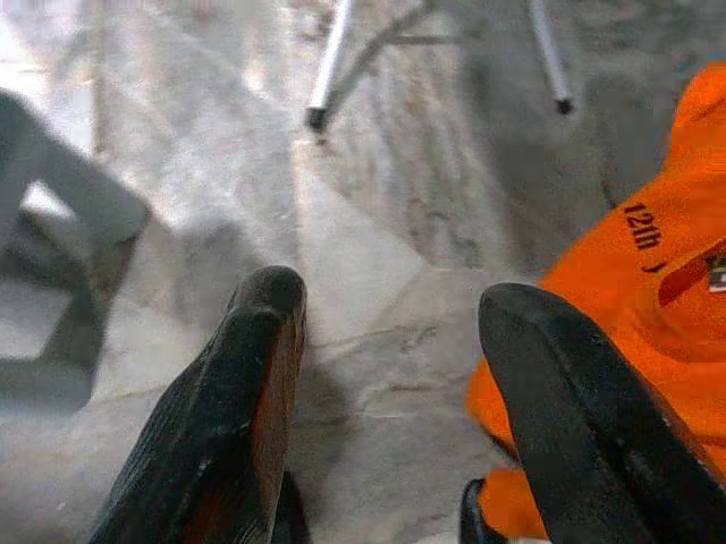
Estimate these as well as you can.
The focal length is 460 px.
| camera range to point <622, 380> | 0.062 metres |
| camera range to point <75, 256> | 0.643 metres |
| camera range to point <128, 338> | 0.639 metres |
| camera range to point <560, 94> | 0.849 metres |
| camera range to point <484, 39> | 0.871 metres |
